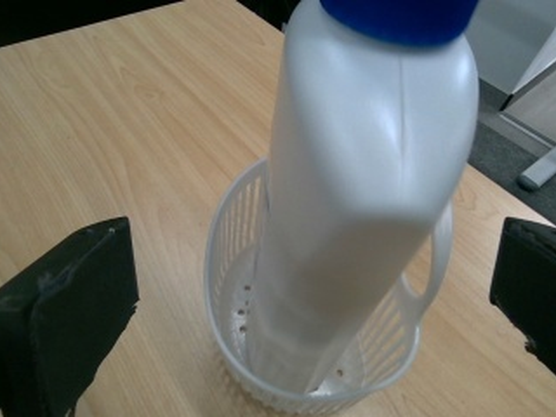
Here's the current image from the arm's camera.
Question: Tell me the distance between the bottle at (364, 174) and the point at (468, 391). Give it in centimetres.
Answer: around 23.1 cm

Question: Has the point at (539, 150) got more than 80 cm of space between it and the camera?
Answer: yes

Question: Is it the case that the basket at (233, 252) lies farther from the camera than the point at (84, 348)?
Answer: yes

Question: depth from camera for the point at (21, 132)
Give it in centimetres.
Answer: around 34.5 cm

Question: what is distance of the point at (129, 35) to the camera
Give it in centimetres.
Answer: around 45.6 cm

